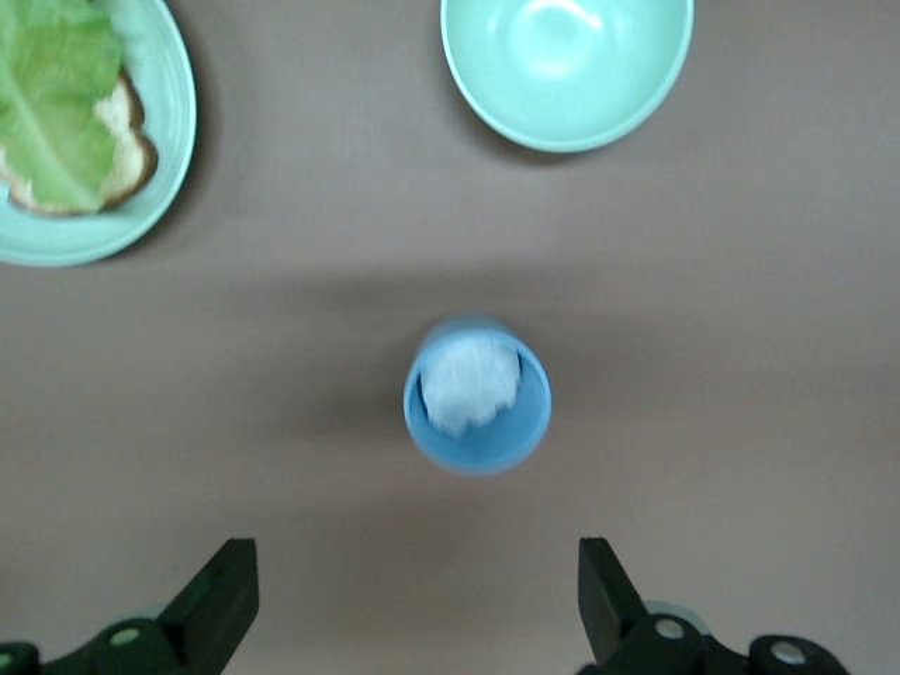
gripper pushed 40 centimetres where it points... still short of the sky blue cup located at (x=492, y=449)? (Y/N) N
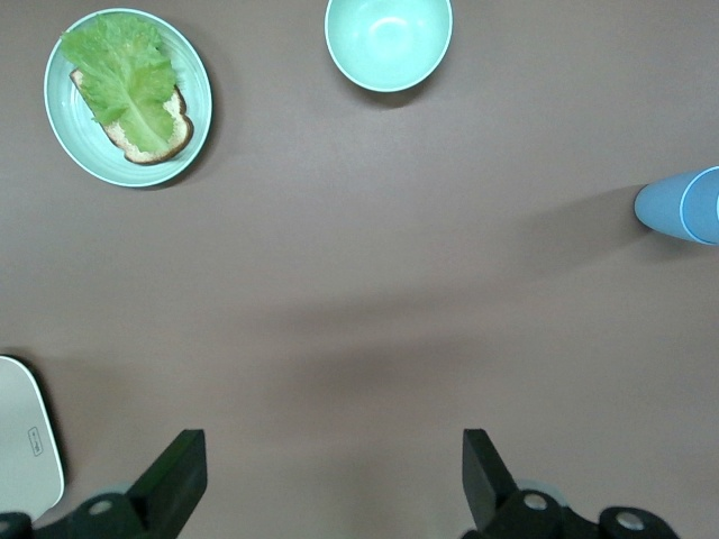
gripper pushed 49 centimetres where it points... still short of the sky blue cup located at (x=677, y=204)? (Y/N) N
